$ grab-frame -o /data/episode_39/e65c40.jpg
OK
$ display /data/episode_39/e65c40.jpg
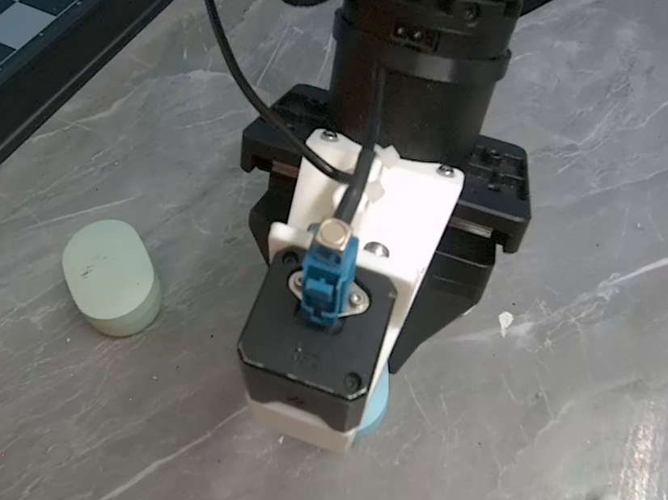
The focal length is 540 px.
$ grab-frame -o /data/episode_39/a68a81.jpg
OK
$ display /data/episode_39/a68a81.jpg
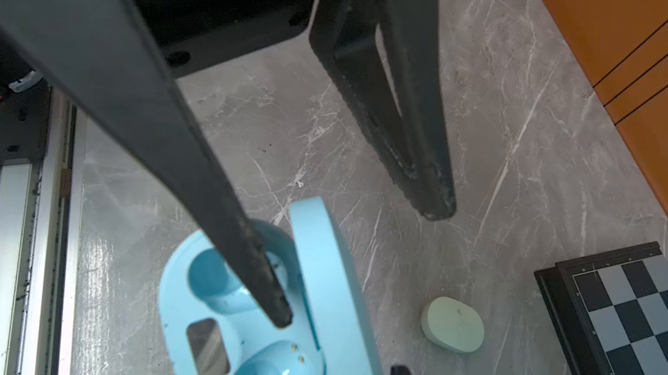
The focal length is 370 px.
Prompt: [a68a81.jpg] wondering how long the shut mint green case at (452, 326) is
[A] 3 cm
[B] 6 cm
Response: B

